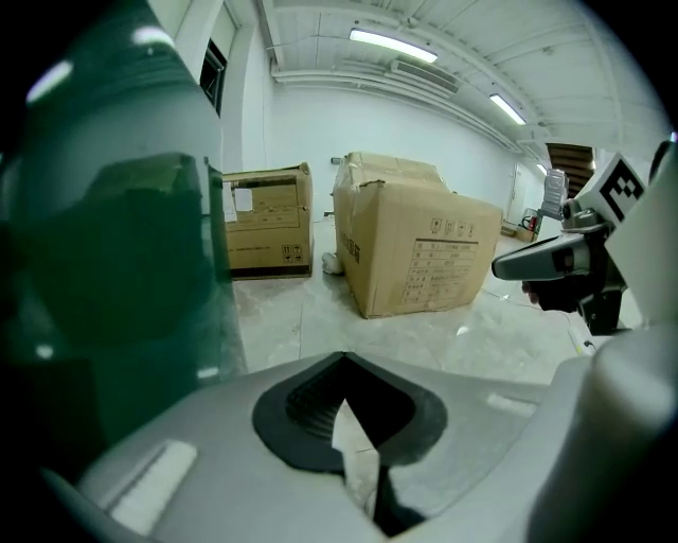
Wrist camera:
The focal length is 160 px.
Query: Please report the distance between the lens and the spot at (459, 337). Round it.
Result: 47 cm
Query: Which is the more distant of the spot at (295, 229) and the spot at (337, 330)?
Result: the spot at (295, 229)
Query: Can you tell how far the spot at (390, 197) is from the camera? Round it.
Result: 37 cm
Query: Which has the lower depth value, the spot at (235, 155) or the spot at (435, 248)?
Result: the spot at (435, 248)
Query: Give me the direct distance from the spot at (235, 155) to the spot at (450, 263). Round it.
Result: 177 cm
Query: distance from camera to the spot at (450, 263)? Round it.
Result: 48 cm
